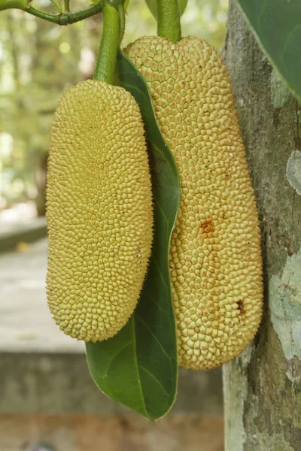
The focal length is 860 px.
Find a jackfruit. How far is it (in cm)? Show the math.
Pixel: (206, 201)
Opposite edges: (183, 39), (226, 359)
Apparent span = sqrt((226 - 183)^2 + (359 - 39)^2) = 323 px
Physical span ≈ 18.1 cm
Depth = focal length * physical span / apparent span = 860 * 18.1 / 323 = 48.2 cm
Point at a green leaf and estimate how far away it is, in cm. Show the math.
Pixel: (153, 316)
Opposite edges: (132, 63), (141, 412)
Apparent span = sqrt((141 - 132)^2 + (412 - 63)^2) = 349 px
Physical span ≈ 19.9 cm
Depth = focal length * physical span / apparent span = 860 * 19.9 / 349 = 49.0 cm
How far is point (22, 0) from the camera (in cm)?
48.5
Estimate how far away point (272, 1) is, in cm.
39.6
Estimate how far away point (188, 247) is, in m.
0.48
